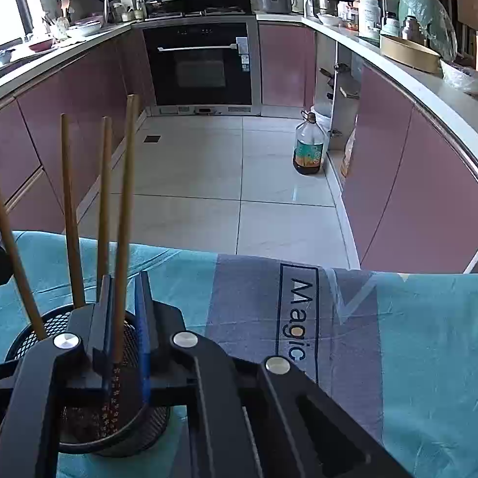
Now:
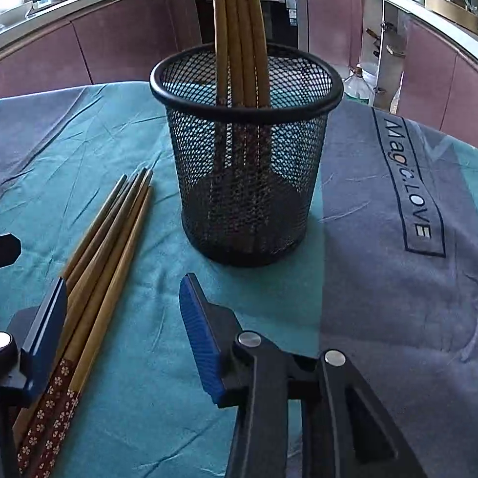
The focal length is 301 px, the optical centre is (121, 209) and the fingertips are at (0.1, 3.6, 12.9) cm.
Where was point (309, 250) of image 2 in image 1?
[165, 446]
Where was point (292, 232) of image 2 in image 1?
[153, 428]
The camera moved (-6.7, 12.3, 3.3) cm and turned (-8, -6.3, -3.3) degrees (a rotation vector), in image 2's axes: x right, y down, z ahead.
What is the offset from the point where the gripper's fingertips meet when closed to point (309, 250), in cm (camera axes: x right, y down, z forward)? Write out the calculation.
Same point in image 1: (165, 446)
Lens distortion: too large to triangulate
Depth ≈ 15.0 cm
Right of the camera ≈ 11.0 cm
Down from the camera ≈ 2.4 cm
From the fingertips = (right, down, depth) - fingertips = (11.0, 2.4, 15.0) - (0.1, 3.6, 12.9) = (10.9, -1.2, 2.1) cm
Would closing now pinch that exact spot? no
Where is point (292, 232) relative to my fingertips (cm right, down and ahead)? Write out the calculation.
Same point in image 1: (153, 428)
Lens distortion: too large to triangulate
Depth ≈ 14.3 cm
Right of the camera ≈ 9.2 cm
Down from the camera ≈ 1.2 cm
From the fingertips = (right, down, depth) - fingertips = (9.2, 1.2, 14.3) - (0.1, 3.6, 12.9) = (9.1, -2.4, 1.4) cm
Would closing now pinch that exact spot? no
